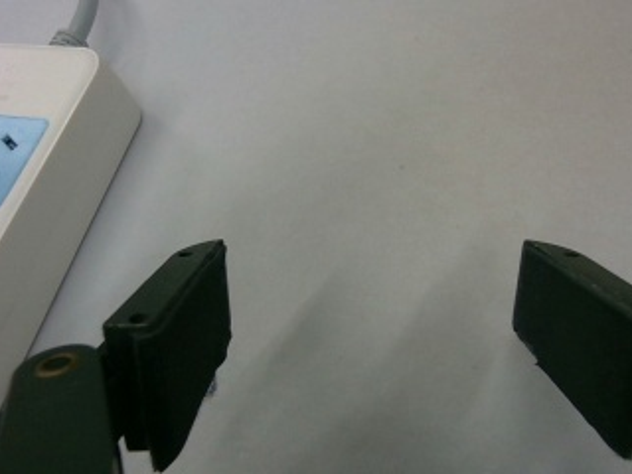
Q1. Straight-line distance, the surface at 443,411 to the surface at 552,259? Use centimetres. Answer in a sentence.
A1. The vector from the surface at 443,411 to the surface at 552,259 has a length of 5.3 centimetres.

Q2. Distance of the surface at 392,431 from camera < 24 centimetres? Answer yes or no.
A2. Yes.

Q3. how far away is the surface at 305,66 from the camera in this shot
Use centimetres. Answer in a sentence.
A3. In camera coordinates, the surface at 305,66 has a depth of 17.4 centimetres.

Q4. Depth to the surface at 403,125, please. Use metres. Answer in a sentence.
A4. The z-distance from the camera to the surface at 403,125 is 0.153 metres.

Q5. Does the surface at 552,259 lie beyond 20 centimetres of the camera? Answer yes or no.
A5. No.

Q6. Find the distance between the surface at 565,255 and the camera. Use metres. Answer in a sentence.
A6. Along the camera's viewing axis, the surface at 565,255 is 0.082 metres out.

